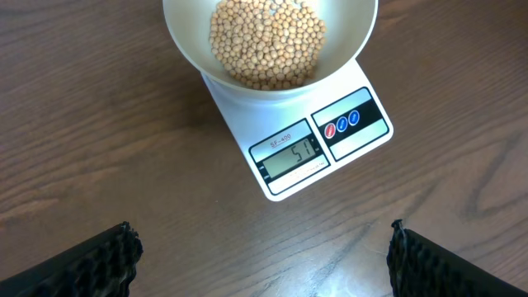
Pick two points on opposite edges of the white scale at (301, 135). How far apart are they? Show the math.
Actual size ~ 15.1 cm
Opposite edges: (236, 140), (363, 73)
Size in pixels = sqrt((363 - 236)**2 + (140 - 73)**2) = 144 px
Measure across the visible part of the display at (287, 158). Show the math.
Actual size ~ 5.2 cm
Opposite edges: (266, 170), (311, 146)
Size in pixels = sqrt((311 - 266)**2 + (170 - 146)**2) = 51 px
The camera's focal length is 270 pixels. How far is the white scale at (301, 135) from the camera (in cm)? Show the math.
Depth = focal length * actual size / size in pixels = 270 * 15.1 / 144 = 28.3 cm
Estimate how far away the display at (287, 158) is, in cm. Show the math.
Depth = focal length * actual size / size in pixels = 270 * 5.2 / 51 = 27.5 cm
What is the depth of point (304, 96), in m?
0.28
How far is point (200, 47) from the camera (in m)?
0.25
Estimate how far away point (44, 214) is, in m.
0.28
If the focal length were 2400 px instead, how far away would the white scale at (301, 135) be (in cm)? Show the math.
Depth = focal length * actual size / size in pixels = 2400 * 15.1 / 144 = 251.7 cm
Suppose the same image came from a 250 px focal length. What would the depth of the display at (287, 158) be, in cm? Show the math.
Depth = focal length * actual size / size in pixels = 250 * 5.2 / 51 = 25.5 cm
